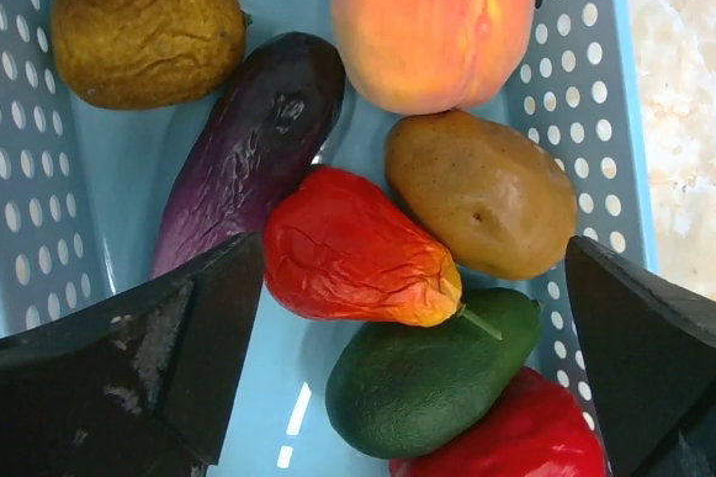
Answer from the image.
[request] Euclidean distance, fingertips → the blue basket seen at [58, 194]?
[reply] 5.0 inches
